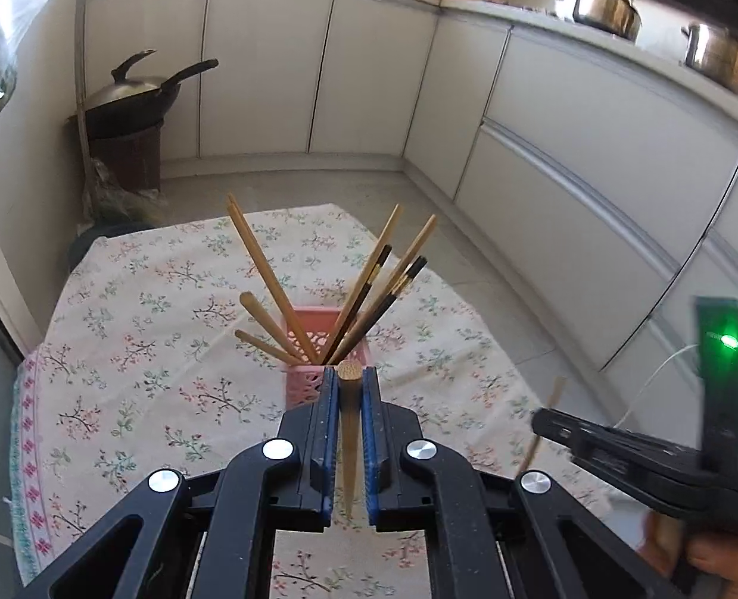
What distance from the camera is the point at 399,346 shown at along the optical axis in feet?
1.517

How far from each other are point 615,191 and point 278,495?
0.863m

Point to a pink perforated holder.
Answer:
[324,370]

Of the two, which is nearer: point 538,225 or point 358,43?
point 538,225

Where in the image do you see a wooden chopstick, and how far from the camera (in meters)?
(350,436), 0.126 meters

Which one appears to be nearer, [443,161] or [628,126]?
[628,126]

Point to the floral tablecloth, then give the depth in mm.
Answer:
(162, 353), 373 mm

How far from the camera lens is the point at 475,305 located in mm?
976

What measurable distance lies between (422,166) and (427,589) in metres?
1.343

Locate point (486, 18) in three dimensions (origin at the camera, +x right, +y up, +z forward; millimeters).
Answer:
(377, 861, 842)

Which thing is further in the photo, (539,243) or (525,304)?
(525,304)

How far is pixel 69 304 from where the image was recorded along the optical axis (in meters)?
0.378

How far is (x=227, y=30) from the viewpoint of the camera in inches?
32.81

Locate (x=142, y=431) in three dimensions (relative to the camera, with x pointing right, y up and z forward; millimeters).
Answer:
(-226, -135, 301)

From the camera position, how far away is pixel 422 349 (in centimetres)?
46.0

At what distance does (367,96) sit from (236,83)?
473mm

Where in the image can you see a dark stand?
[136, 160]

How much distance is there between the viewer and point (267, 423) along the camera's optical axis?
0.349 m

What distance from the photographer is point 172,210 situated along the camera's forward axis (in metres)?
1.001

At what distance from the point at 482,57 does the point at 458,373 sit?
0.989 meters

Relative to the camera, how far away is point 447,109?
1.131m
